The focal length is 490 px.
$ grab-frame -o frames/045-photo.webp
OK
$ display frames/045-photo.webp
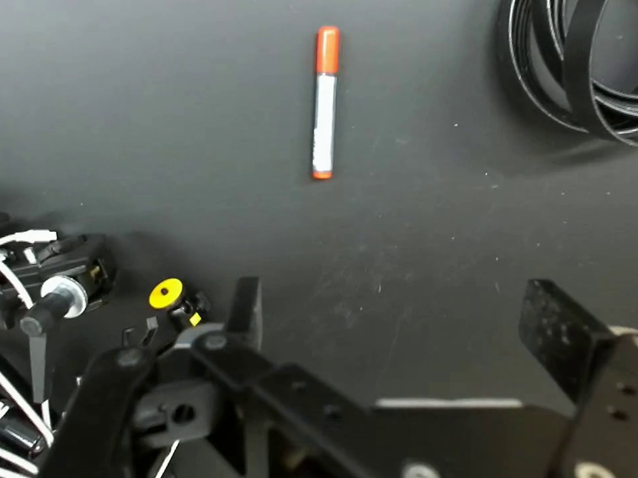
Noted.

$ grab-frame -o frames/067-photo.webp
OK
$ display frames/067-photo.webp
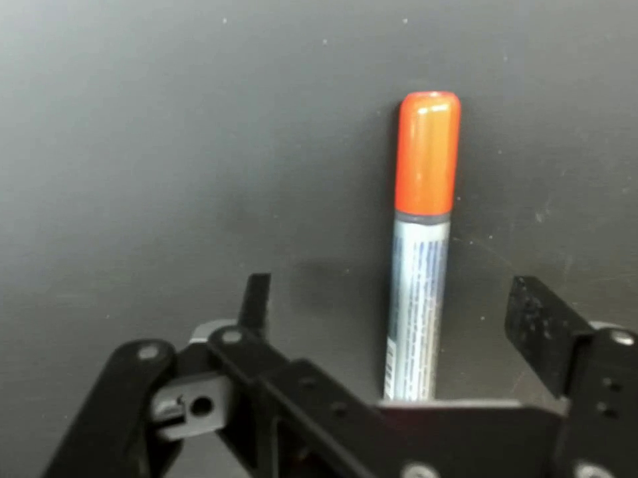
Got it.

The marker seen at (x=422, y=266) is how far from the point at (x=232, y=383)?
Approximately 80 mm.
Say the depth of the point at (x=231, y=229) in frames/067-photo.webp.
Approximately 171 mm.
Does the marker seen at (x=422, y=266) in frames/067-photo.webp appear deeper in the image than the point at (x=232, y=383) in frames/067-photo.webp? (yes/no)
Yes.
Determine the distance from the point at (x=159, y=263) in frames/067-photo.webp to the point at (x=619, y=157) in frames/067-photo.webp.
Approximately 163 mm.
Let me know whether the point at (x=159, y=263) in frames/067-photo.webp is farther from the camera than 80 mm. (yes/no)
Yes.
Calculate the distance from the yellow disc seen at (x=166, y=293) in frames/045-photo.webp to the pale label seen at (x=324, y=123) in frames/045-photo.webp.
Approximately 215 mm.
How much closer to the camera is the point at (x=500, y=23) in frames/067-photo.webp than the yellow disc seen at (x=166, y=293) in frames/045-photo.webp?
302 mm.
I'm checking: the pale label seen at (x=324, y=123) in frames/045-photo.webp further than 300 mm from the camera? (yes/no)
Yes.
